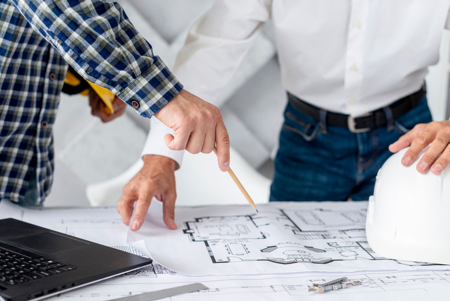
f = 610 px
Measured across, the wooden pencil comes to 0.7 cm.
